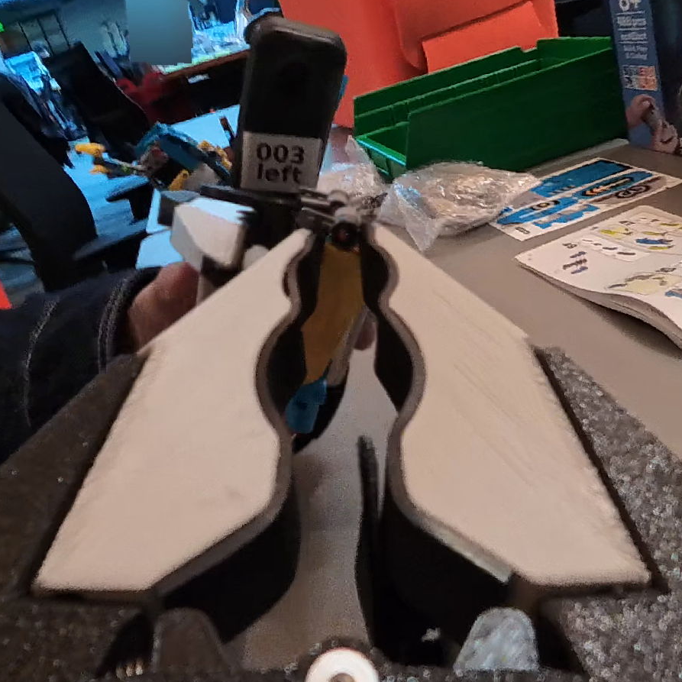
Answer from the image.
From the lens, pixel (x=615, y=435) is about 8 centimeters away.
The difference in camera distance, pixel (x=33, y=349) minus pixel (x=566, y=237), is -12 centimeters.
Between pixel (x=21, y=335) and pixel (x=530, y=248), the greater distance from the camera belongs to pixel (x=530, y=248).
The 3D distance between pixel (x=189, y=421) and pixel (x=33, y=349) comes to 34 centimeters.
